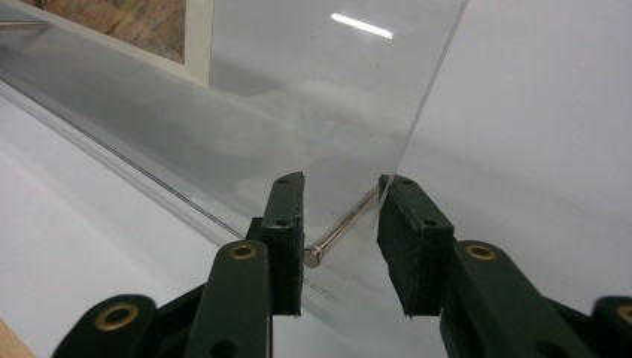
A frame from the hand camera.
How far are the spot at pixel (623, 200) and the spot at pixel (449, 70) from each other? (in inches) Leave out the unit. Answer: 4.5
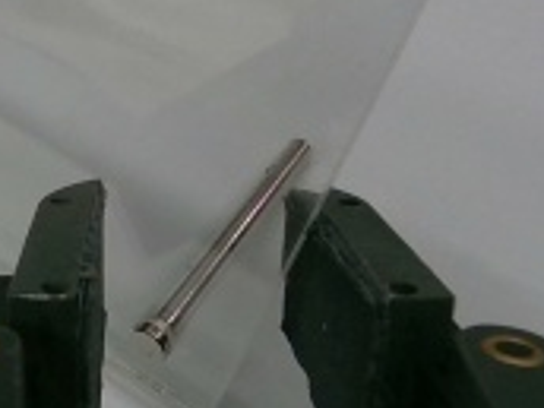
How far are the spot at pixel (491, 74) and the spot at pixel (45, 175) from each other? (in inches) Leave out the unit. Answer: 4.5
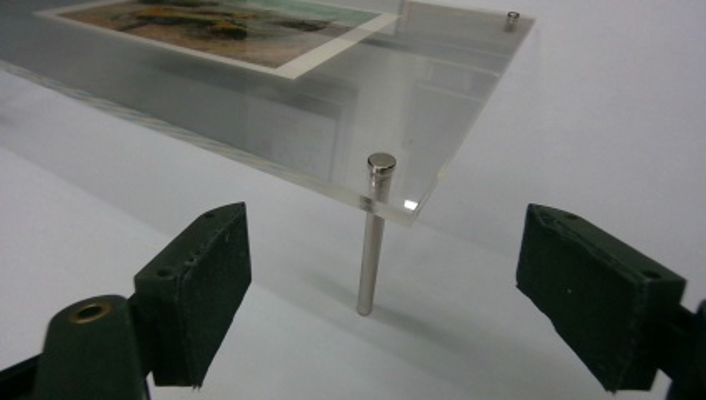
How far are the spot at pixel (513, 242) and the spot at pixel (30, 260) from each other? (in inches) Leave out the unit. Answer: 8.6
